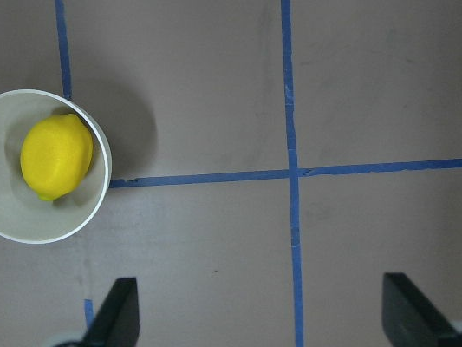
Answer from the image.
Q: fingertip offset to the lemon in gripper frame?
A. left: 7.2 inches / up: 0.5 inches / forward: 9.6 inches
B. right: 7.2 inches / up: 0.5 inches / forward: 9.6 inches
A. left: 7.2 inches / up: 0.5 inches / forward: 9.6 inches
Lateral offset direction of the bowl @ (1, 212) relative to the TCP: left or right?
A. left
B. right
A. left
Report the depth value at the bowl.
A. 33.1 inches
B. 16.3 inches
B. 16.3 inches
